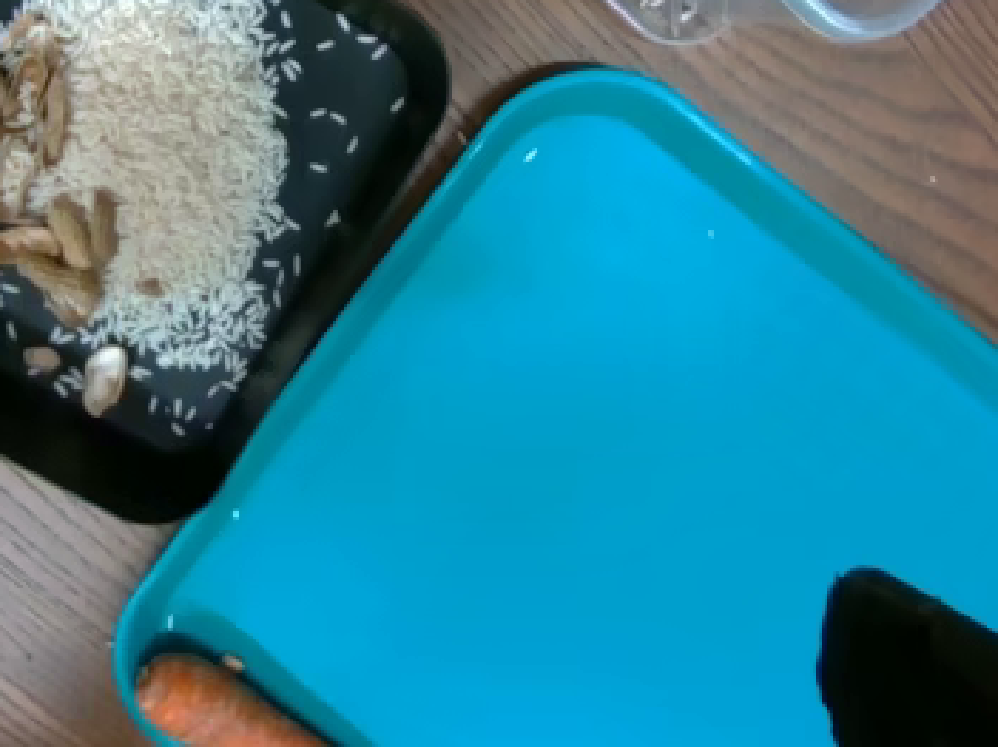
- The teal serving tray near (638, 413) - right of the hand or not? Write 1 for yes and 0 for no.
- 1
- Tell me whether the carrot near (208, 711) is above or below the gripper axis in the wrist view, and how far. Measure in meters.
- 0.216 meters down
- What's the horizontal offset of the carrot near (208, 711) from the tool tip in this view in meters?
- 0.068 meters left
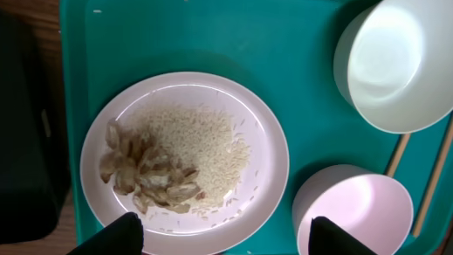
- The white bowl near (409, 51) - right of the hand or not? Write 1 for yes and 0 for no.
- 1
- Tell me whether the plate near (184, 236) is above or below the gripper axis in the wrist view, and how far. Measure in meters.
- 0.158 meters down
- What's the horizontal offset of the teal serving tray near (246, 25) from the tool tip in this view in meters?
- 0.017 meters right
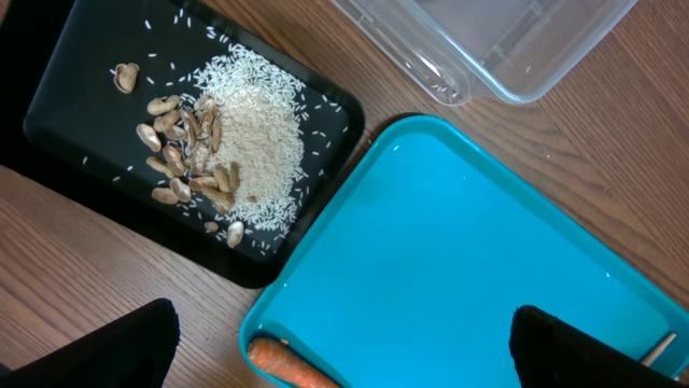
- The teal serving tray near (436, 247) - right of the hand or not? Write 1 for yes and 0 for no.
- 1
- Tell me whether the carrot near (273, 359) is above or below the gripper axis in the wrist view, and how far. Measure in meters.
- 0.215 meters down
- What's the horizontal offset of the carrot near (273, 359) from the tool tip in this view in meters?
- 0.068 meters left
